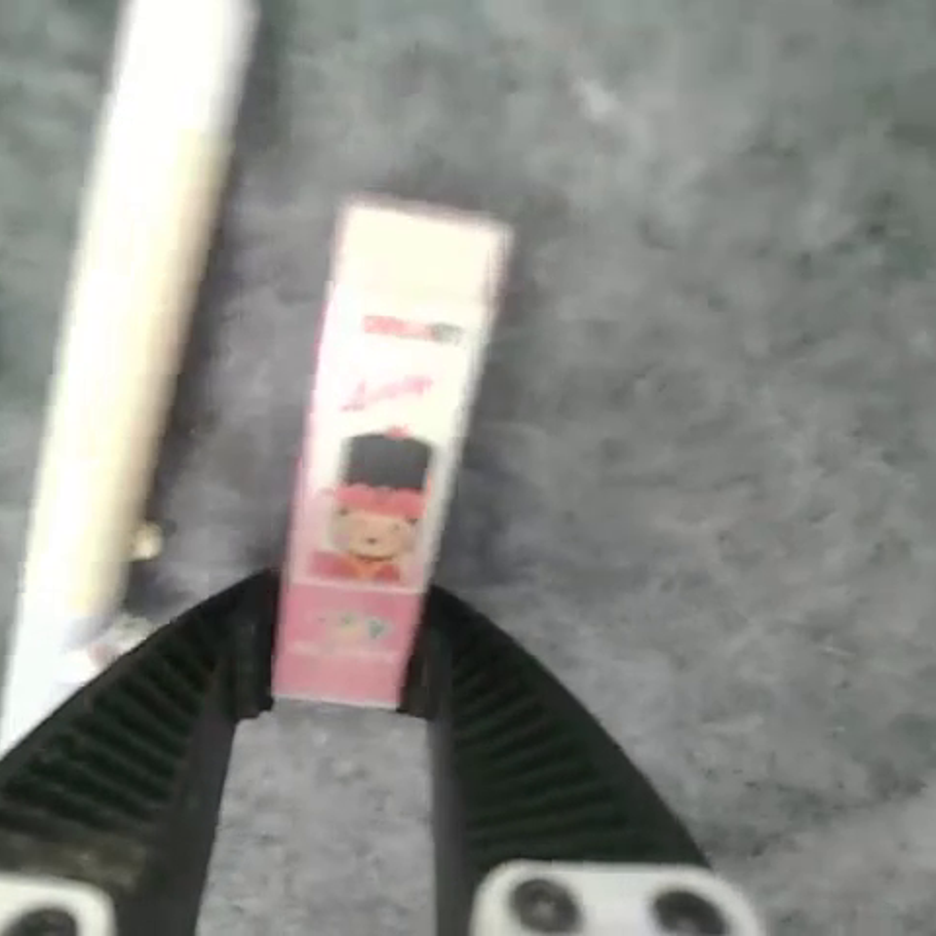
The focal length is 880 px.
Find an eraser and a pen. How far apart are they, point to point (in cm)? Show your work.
Eraser: at (392, 431), depth ≈ 9.2 cm
Pen: at (141, 330), depth ≈ 9.3 cm
Gap across the image ≈ 2.9 cm
Depth gap = 9.3 − 9.2 = 0.1 cm
Straight-line distance = √(gap across the image² + depth gap²) = √(2.9² + 0.1²) = 2.9 cm
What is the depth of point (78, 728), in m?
0.095
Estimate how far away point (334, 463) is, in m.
0.094
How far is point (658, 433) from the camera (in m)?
0.108
